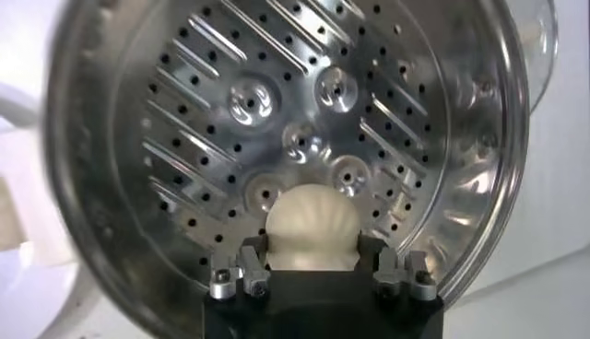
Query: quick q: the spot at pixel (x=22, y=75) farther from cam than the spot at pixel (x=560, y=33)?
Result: nope
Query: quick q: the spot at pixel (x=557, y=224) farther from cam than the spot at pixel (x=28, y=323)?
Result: yep
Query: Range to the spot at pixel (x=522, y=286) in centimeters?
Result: 49.9 cm
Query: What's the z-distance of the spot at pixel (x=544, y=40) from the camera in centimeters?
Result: 45.7 cm
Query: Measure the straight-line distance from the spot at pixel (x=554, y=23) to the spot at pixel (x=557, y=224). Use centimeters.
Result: 33.4 cm
